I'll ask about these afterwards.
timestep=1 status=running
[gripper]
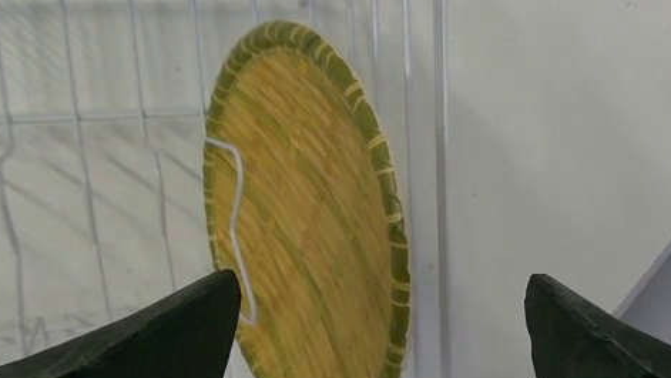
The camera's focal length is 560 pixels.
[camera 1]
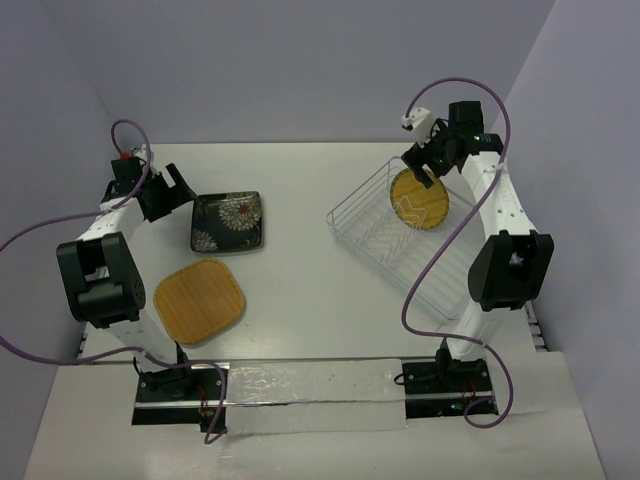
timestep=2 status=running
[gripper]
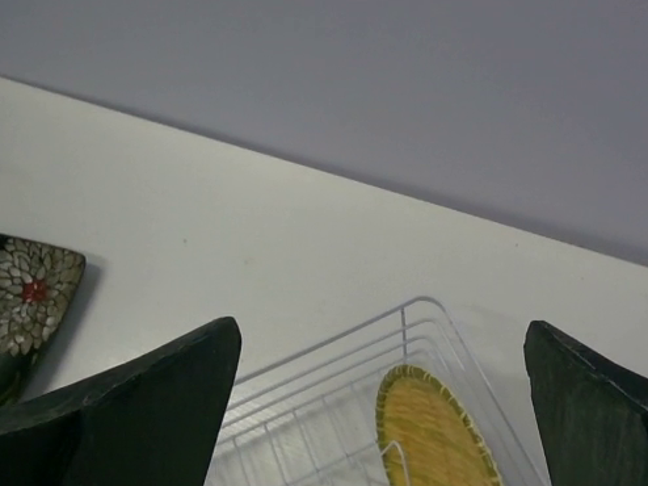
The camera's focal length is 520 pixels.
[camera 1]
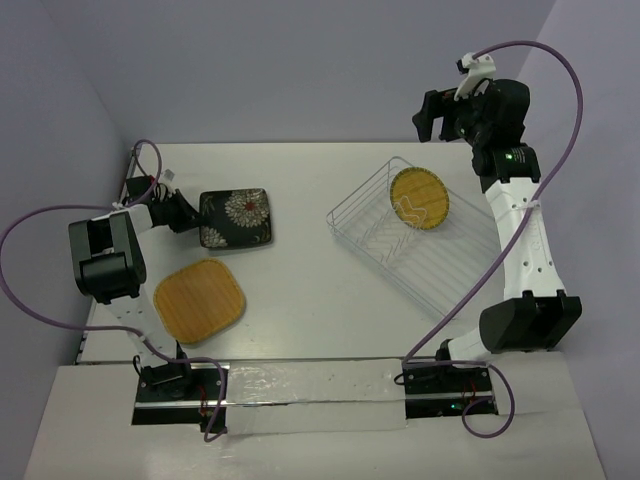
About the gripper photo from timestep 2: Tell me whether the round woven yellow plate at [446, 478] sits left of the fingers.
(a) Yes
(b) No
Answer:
b
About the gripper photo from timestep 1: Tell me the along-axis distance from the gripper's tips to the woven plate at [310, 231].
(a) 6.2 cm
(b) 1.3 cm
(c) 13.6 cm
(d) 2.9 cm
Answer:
a
